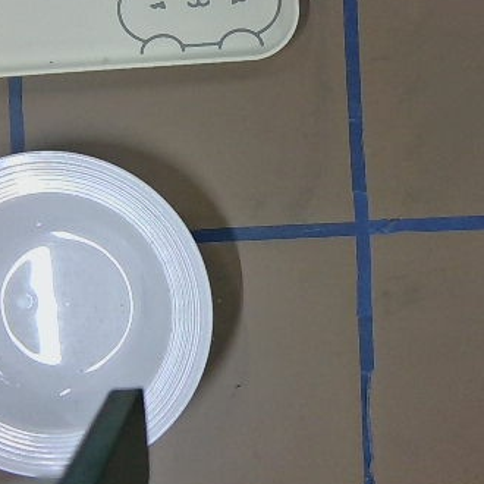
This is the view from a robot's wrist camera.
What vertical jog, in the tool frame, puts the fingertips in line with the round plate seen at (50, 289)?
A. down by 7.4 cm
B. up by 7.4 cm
A

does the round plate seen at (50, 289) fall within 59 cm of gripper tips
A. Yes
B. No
A

